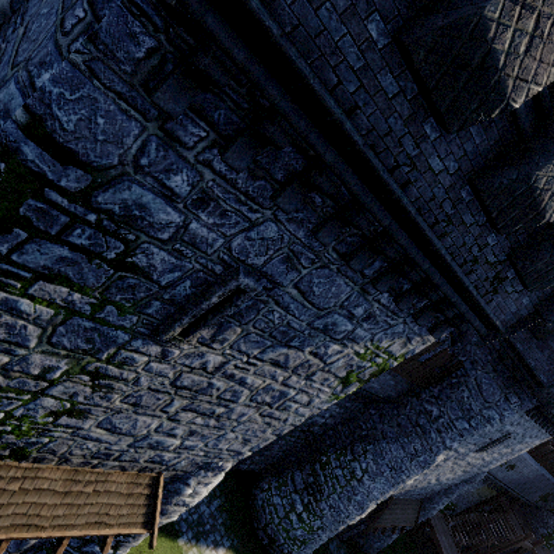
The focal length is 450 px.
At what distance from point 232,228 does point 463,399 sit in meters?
17.2

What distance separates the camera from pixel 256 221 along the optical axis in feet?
19.9

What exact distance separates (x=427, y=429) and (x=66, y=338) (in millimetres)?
17439

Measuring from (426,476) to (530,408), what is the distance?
6.52 m

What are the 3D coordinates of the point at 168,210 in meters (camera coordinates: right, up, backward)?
(-1.33, 0.84, -5.50)

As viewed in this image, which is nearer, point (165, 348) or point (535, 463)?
point (165, 348)

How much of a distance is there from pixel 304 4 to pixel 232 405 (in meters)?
8.31

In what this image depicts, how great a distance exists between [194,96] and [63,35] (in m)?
1.27

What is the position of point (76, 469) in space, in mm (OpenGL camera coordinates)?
(-4201, -4014, -9895)

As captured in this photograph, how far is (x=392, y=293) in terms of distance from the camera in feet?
27.9

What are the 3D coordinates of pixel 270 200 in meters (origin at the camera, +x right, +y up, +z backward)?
(-0.08, 1.02, -5.84)

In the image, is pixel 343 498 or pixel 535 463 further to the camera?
pixel 535 463

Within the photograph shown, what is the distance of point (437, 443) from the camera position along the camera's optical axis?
19567mm

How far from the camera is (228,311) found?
23.4 feet

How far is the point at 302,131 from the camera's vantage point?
4.67 meters

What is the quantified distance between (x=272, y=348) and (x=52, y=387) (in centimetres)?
379

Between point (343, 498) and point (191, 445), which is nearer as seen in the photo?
point (191, 445)

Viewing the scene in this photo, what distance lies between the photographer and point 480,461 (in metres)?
23.6

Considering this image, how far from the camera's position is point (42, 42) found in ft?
14.2

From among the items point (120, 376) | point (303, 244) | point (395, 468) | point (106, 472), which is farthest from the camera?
point (395, 468)

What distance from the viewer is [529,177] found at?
544cm

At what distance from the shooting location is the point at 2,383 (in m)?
7.15

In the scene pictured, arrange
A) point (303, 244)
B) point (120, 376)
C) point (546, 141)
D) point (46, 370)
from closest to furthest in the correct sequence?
point (546, 141) → point (303, 244) → point (46, 370) → point (120, 376)
